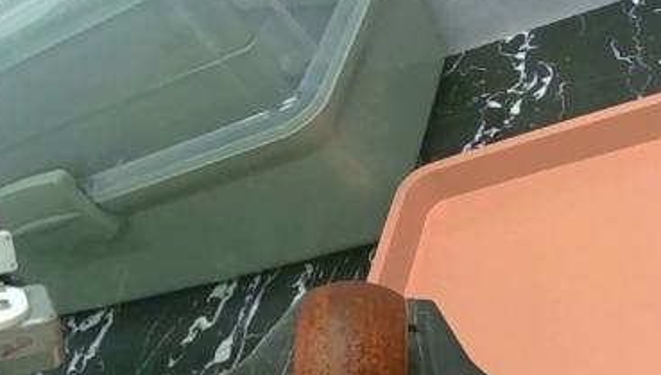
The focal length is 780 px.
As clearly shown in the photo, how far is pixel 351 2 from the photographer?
0.46 meters

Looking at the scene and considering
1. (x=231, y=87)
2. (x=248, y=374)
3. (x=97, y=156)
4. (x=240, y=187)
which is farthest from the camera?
(x=97, y=156)

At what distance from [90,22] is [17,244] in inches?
7.45

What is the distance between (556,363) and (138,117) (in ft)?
0.88

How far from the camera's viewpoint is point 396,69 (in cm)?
49.6

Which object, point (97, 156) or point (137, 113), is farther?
point (97, 156)

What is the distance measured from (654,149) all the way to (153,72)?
0.27 m

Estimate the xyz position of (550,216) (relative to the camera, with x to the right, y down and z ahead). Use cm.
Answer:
(11.3, 1.5, 38.8)

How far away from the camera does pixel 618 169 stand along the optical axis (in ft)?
1.25

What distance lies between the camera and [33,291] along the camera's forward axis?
347 millimetres

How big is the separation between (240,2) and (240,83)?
42 mm

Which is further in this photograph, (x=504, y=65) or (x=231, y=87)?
(x=504, y=65)

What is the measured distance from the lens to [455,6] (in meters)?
0.57

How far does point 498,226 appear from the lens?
405 mm

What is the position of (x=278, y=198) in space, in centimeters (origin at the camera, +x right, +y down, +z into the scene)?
(-2.9, 0.7, 45.3)

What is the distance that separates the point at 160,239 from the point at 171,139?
0.278 ft

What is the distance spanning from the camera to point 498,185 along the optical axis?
42.6 cm

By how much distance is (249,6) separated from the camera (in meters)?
0.40

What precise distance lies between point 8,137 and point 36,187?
4.4 centimetres

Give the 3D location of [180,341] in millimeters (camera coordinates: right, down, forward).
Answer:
(-100, 104, 529)

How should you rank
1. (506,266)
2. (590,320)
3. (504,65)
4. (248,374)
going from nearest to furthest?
(248,374) → (590,320) → (506,266) → (504,65)

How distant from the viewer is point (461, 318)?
37.7 cm

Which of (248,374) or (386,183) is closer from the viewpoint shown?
(248,374)
